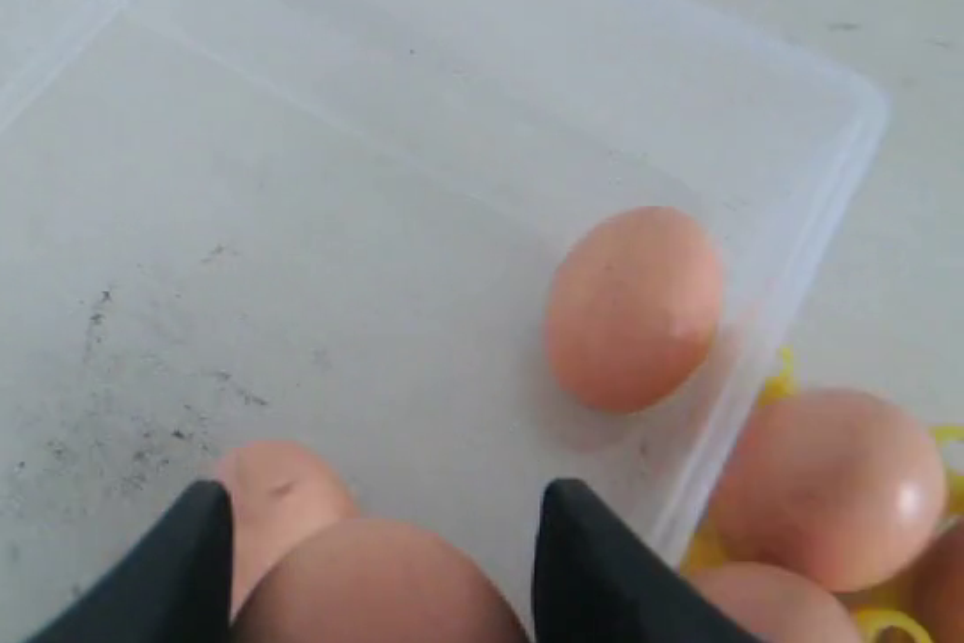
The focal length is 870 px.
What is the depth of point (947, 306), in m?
0.261
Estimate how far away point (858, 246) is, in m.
0.269
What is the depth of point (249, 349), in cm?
25.1
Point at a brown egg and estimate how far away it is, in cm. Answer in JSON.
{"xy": [634, 304], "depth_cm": 21.1}
